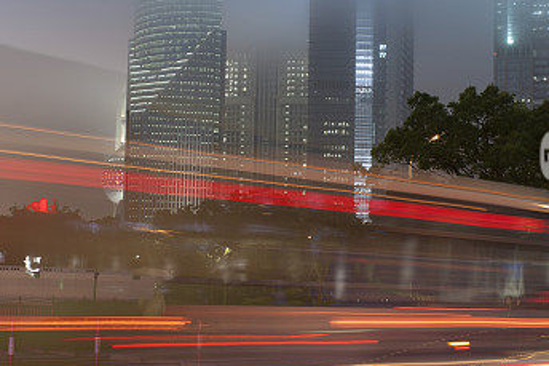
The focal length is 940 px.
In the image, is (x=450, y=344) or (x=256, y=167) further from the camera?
(x=450, y=344)

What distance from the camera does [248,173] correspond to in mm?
19261

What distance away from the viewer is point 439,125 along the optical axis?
6256cm

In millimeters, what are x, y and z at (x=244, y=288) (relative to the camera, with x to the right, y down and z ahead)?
(-691, 2445, 21899)

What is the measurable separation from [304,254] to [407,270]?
271cm

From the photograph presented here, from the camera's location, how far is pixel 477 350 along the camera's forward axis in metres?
27.7

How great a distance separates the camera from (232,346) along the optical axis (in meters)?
23.5

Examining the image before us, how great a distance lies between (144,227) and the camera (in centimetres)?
2070

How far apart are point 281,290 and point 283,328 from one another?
2.58 metres

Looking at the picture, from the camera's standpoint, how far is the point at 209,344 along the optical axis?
77.6 feet

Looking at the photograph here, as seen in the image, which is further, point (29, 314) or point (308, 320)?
point (29, 314)

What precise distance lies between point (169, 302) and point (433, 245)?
8.05 meters

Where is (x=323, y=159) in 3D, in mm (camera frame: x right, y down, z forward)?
(1090, -541, 21114)

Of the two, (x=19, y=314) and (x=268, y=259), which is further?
(x=19, y=314)

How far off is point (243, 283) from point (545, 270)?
7.86 meters

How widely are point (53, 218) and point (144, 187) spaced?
3944 mm

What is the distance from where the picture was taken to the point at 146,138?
1941 cm

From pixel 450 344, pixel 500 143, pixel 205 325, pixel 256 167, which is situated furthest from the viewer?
pixel 500 143

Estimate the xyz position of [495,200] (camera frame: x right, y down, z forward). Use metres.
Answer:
(5.18, 0.41, 22.15)

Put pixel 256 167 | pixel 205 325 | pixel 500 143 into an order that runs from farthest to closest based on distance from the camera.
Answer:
pixel 500 143 > pixel 205 325 > pixel 256 167

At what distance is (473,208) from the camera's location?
21.8 meters

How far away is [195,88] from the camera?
71151mm

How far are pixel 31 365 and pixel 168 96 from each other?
21.1 meters
